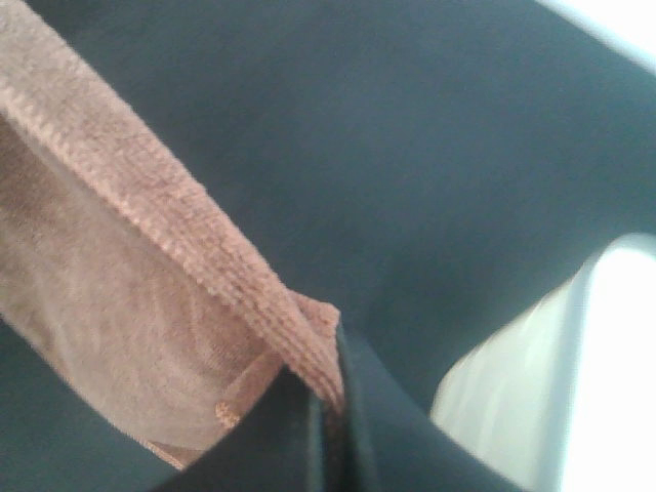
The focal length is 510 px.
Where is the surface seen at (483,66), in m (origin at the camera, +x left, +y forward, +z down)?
(-0.220, 0.734, -0.231)

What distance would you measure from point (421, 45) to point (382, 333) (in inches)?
16.91

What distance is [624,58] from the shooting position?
85.1 cm

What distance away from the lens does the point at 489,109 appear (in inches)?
27.17

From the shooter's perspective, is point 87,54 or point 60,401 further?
point 87,54

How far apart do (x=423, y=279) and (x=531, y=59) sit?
0.44 metres

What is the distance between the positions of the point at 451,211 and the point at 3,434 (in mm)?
460

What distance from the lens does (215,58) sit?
60.9 centimetres

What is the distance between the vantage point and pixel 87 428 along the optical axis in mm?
388

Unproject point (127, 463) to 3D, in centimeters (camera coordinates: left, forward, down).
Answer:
(14.9, 38.4, 17.5)

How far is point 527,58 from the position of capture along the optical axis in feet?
2.53

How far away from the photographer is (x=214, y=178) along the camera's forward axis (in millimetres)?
530

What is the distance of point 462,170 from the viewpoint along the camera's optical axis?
618 mm

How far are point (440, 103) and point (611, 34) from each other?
0.37 metres

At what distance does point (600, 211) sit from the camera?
64.5 cm

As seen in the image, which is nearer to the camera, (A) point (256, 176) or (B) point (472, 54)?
(A) point (256, 176)

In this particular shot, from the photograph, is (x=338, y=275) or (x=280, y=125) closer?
(x=338, y=275)
